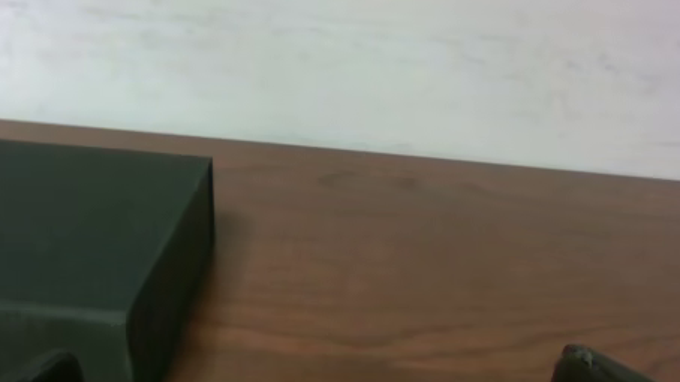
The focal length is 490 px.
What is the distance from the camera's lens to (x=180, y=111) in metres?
0.60

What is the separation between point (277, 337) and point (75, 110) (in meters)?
0.46

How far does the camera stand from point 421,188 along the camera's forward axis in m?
0.55

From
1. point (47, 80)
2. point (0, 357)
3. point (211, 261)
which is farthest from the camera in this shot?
point (47, 80)

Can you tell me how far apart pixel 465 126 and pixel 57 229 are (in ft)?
1.54

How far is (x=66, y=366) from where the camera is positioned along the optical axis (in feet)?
0.28

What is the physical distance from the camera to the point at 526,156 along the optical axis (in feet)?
2.05

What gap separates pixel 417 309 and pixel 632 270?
0.22 m

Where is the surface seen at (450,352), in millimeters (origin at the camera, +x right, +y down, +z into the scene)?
(75, 111, 334)

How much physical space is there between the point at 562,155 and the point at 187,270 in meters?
0.49

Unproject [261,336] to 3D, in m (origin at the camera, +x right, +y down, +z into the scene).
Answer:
(-0.054, 0.100, 0.328)

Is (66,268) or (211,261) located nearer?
(66,268)

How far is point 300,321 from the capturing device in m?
0.34

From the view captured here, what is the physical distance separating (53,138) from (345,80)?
1.193 ft

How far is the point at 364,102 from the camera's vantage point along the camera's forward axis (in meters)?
0.59

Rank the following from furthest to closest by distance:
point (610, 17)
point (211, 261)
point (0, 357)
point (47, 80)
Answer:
1. point (47, 80)
2. point (610, 17)
3. point (211, 261)
4. point (0, 357)

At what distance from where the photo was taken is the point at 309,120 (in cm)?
60.7

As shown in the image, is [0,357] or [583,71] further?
[583,71]

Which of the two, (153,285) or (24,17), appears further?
(24,17)

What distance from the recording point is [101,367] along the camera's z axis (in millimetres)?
235

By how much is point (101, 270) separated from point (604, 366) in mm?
236

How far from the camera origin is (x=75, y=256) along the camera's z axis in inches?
10.01

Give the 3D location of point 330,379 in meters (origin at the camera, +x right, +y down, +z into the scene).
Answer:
(-0.006, 0.119, 0.302)
